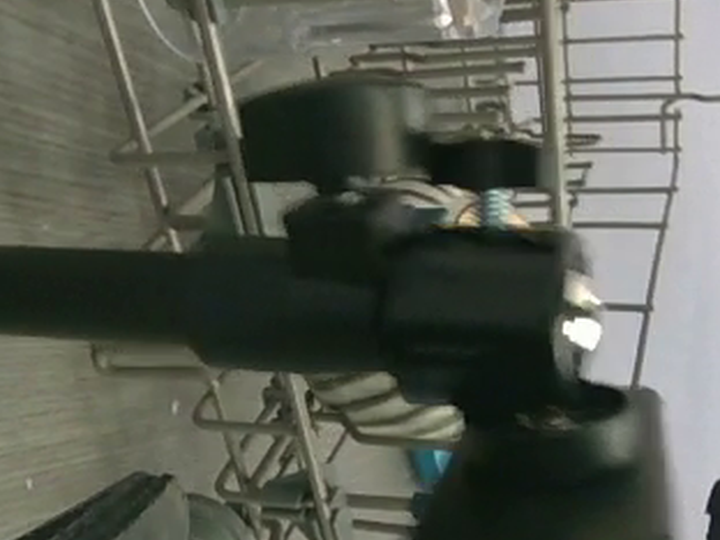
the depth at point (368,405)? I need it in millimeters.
approx. 321 mm
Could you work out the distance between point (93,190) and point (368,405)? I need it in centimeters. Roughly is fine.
approx. 12 cm
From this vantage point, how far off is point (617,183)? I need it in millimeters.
approx. 855 mm
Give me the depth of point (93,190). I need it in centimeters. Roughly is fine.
approx. 31 cm
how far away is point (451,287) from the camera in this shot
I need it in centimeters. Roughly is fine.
approx. 13 cm
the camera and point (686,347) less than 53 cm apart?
nope
